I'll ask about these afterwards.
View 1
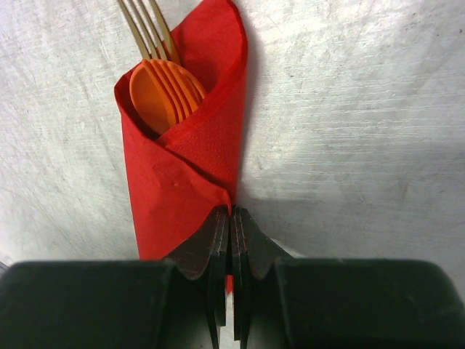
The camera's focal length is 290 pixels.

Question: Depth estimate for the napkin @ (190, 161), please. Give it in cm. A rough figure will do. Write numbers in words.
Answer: fourteen centimetres

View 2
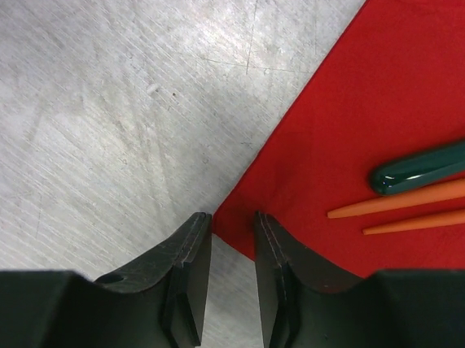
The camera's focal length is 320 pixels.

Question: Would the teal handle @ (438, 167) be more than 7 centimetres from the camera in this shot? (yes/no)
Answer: yes

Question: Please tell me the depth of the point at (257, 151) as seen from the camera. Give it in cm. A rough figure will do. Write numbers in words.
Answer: fourteen centimetres

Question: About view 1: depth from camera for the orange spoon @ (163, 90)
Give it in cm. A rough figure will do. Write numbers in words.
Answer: thirteen centimetres

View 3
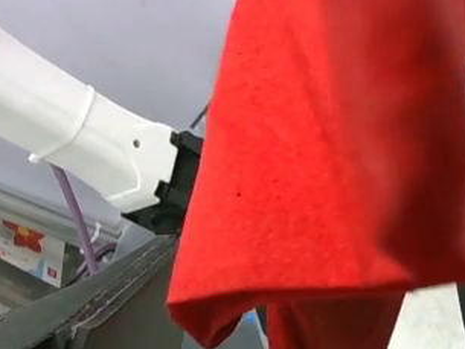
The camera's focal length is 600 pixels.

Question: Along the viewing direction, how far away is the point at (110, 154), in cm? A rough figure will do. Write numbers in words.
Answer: forty-six centimetres

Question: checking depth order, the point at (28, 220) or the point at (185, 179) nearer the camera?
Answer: the point at (185, 179)

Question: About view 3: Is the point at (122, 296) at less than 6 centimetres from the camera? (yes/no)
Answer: no

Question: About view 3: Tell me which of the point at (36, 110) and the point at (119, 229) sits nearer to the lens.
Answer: the point at (36, 110)

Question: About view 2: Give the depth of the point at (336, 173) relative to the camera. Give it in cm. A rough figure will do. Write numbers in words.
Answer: fifteen centimetres

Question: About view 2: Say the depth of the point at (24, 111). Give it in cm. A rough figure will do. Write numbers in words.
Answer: fourteen centimetres

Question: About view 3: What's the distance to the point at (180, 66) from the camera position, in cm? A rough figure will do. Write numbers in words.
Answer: seventy-nine centimetres

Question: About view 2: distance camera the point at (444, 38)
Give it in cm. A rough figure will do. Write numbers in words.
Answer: thirteen centimetres

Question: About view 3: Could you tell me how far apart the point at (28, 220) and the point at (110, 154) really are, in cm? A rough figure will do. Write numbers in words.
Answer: forty-four centimetres

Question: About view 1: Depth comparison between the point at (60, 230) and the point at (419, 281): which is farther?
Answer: the point at (60, 230)

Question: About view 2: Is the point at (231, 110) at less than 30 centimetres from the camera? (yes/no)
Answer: yes

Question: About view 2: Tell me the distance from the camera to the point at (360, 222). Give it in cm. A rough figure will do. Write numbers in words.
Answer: fifteen centimetres

